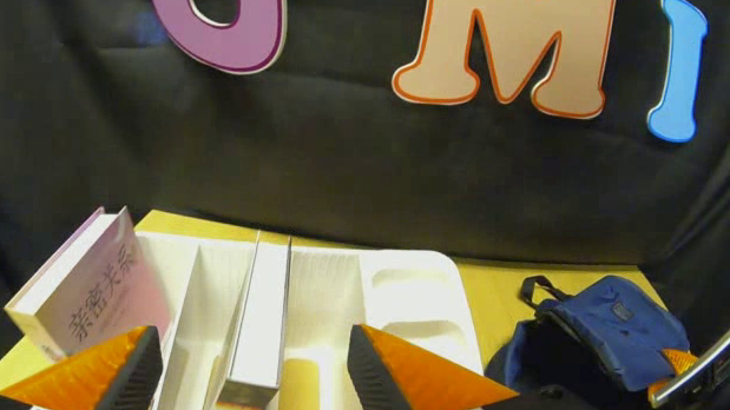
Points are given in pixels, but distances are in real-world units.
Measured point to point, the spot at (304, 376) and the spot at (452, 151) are 39.7 cm apart.
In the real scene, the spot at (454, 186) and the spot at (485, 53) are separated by 23.5 cm, point to point.
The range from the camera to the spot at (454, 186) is 58.3 cm.
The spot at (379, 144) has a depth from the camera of 53.1 cm.
